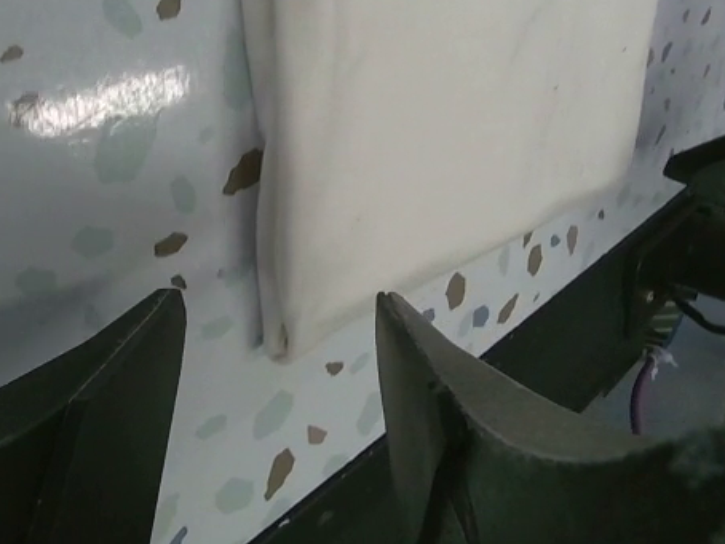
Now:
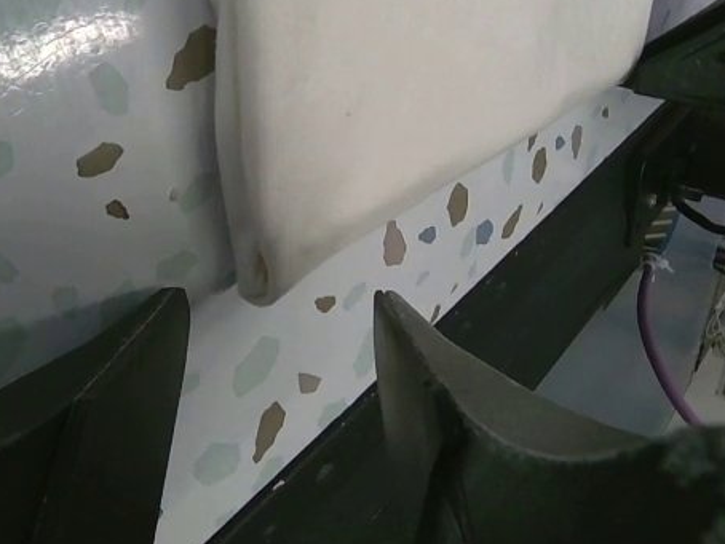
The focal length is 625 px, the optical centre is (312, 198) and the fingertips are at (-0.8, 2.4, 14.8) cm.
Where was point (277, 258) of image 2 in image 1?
[296, 324]
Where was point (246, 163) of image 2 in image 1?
[277, 246]
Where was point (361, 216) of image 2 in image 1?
[365, 297]
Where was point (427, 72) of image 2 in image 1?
[424, 186]
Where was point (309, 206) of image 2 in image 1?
[325, 284]
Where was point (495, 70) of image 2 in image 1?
[485, 184]
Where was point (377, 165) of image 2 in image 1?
[380, 258]
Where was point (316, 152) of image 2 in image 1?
[332, 246]
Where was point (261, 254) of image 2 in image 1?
[283, 321]
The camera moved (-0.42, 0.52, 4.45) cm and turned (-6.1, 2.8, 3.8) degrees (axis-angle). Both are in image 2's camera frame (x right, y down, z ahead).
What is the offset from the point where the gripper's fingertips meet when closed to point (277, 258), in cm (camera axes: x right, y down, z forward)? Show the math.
Match in image 1: (296, 324)
Lens distortion: small
Without the rotation = (296, 324) rotated by (6.1, -2.8, -3.8) degrees = (272, 258)
Parallax in x = 272 − 277 = -5 px, too small to triangulate
Estimated depth ≈ 14.8 cm
Right of the camera = (x − centre x) × depth ÷ focal length = (277 − 312) × 14.8 ÷ 625 = -0.8 cm
Down from the camera = (y − centre y) × depth ÷ focal length = (258 − 198) × 14.8 ÷ 625 = 1.4 cm
Offset = (right, down, depth) − fingertips = (-0.8, 1.4, 14.8) − (-0.8, 2.4, 14.8) = (0.0, -1.0, 0.0) cm
If I closed now, would that point be between the fingertips? maybe
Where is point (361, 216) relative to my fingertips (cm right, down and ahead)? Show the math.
Match in image 1: (365, 297)
Lens distortion: small
Without the rotation = (365, 297) rotated by (6.1, -2.8, -3.8) degrees = (338, 227)
Parallax in x = 338 − 361 = -23 px
Pixels from centre = 338 − 312 = 26 px
Depth = (focal length × move right − pixels from centre × move ahead) ÷ parallax = (625 × (-0.42) − 26 × 4.45) ÷ (-23) = (-262.5 − 115.7) ÷ (-23) = -378.2 ÷ (-23) = 16.4 cm
Right of the camera = (x − centre x) × depth ÷ focal length = (361 − 312) × 16.4 ÷ 625 = 1.3 cm
Down from the camera = (y − centre y) × depth ÷ focal length = (216 − 198) × 16.4 ÷ 625 = 0.5 cm
Offset = (right, down, depth) − fingertips = (1.3, 0.5, 16.4) − (-0.8, 2.4, 14.8) = (2.1, -1.9, 1.6) cm
If I closed now, would that point be between the fingertips? no
